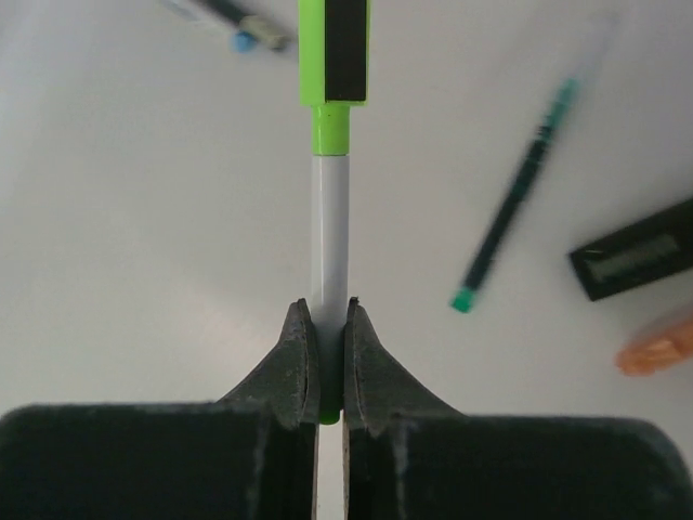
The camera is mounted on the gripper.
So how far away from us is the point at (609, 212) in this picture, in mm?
About 207 millimeters from the camera.
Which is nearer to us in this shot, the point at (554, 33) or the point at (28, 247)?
The point at (554, 33) is in front.
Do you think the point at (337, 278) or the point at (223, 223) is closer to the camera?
The point at (337, 278) sits closer.
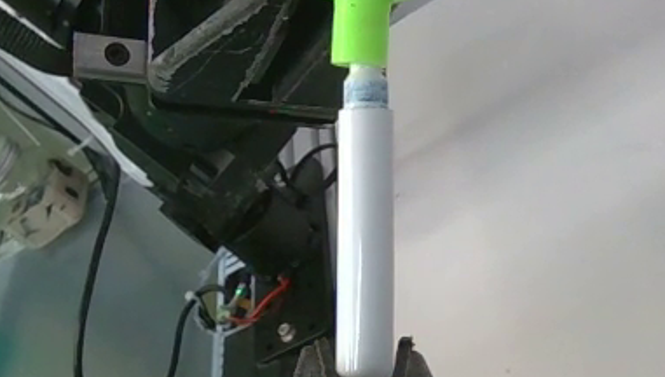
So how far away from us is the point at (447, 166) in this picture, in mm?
About 591 millimeters from the camera.
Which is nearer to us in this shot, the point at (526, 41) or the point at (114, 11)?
The point at (114, 11) is in front.
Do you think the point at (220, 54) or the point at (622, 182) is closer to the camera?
The point at (220, 54) sits closer.
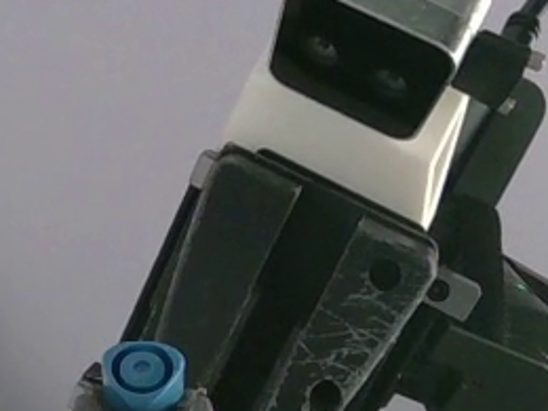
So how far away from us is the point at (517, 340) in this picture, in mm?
About 329 millimeters from the camera.
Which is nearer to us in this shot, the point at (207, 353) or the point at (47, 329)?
The point at (207, 353) is in front.
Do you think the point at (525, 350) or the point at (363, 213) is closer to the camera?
The point at (363, 213) sits closer.
